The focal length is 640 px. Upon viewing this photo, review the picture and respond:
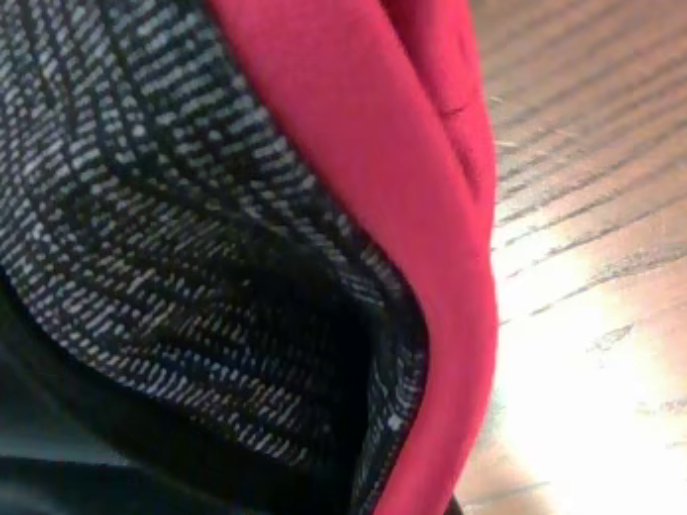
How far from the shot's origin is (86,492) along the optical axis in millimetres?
178

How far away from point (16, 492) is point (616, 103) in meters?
0.185

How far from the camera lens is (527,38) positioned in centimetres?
12.7

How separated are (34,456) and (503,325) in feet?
0.425

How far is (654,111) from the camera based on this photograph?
135 mm

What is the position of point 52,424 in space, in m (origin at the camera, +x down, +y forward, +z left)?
(0.043, 0.166, 0.074)

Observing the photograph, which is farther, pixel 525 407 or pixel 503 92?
pixel 525 407

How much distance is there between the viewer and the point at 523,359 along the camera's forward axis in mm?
171

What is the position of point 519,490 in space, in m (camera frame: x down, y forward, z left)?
(0.075, 0.201, -0.057)

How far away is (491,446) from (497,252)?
6.9 centimetres

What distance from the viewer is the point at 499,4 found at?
123 mm

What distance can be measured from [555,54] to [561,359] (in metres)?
0.083

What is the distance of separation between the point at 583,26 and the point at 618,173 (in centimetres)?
3.5

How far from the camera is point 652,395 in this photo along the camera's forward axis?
7.09 inches

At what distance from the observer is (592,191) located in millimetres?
145

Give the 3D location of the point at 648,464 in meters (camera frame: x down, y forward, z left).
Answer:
(0.066, 0.196, -0.097)

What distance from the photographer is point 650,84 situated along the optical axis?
132 millimetres

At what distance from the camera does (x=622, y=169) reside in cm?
14.2

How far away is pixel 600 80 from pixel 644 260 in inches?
1.94
